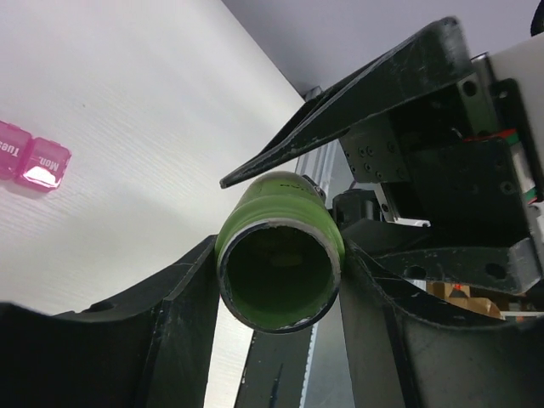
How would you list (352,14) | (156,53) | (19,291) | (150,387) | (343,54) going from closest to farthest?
1. (150,387)
2. (19,291)
3. (156,53)
4. (352,14)
5. (343,54)

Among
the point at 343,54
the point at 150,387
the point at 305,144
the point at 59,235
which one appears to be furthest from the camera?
the point at 343,54

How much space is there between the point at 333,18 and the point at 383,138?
0.471m

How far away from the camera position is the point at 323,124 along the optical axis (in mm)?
147

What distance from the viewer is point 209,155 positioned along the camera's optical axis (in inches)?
16.94

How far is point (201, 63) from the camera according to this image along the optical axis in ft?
1.470

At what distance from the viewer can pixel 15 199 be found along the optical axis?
267 millimetres

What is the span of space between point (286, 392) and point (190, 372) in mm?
409

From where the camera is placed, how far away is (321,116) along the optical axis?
0.147 m

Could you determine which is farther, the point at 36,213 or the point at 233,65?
the point at 233,65

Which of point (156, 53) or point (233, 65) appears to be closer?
point (156, 53)

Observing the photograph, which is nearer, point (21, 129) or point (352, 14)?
point (21, 129)

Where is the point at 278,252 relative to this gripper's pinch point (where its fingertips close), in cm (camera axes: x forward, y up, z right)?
(-0.5, -0.2, 0.0)

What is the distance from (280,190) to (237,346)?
334mm

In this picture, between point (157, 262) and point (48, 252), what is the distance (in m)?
0.101

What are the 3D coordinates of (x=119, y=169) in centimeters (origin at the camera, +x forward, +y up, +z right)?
(33.7, 3.6, -16.0)

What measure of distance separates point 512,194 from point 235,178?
12.0 cm

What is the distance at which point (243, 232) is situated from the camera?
0.109 m

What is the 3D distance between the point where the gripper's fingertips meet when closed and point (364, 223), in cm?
8.0

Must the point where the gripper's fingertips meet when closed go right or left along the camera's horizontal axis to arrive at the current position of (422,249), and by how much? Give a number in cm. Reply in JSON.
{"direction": "right", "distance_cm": 6.4}

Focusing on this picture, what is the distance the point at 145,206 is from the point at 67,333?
0.326 meters

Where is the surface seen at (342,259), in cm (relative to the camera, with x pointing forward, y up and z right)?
(12.7, -2.1, 2.5)

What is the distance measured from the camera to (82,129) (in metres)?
0.317

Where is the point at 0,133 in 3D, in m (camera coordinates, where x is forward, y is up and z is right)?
(0.250, 0.054, -0.210)

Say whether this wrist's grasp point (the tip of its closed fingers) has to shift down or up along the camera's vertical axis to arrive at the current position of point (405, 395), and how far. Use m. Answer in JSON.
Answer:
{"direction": "down", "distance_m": 0.022}

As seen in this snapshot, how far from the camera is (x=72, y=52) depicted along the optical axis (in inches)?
12.68

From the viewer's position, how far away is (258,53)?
54.9 centimetres
